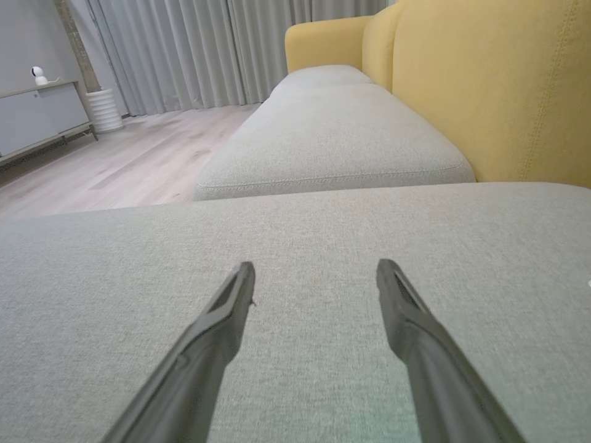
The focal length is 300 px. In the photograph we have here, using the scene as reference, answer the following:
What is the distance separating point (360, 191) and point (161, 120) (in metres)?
3.392

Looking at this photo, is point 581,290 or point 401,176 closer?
point 581,290

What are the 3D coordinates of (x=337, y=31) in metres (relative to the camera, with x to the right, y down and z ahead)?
(0.321, -1.454, 2.411)

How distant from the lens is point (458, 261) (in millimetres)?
236

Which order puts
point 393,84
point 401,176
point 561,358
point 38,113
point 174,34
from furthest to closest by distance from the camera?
point 174,34, point 38,113, point 393,84, point 401,176, point 561,358

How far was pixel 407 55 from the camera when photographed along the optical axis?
112.0 centimetres

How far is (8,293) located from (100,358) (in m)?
0.154

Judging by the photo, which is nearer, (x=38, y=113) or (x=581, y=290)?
(x=581, y=290)

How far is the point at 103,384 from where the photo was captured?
178 millimetres

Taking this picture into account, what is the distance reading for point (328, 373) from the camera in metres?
0.167

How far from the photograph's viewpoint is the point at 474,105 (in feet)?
1.926

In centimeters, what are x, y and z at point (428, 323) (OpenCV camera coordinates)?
(3.5, 2.7, 7.5)

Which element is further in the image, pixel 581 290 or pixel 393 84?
pixel 393 84

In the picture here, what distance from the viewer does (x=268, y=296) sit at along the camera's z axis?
22.4 cm

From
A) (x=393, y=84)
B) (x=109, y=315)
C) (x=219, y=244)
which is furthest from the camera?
(x=393, y=84)

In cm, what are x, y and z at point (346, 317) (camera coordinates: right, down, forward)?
(3.4, 6.5, 19.8)

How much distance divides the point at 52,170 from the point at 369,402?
2.631 metres

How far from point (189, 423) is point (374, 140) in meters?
0.622

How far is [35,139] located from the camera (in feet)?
7.183

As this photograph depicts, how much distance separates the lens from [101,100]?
2.943 m

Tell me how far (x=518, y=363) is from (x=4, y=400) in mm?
307

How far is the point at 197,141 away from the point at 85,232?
2.134 meters

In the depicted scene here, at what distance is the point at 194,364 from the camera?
69 millimetres
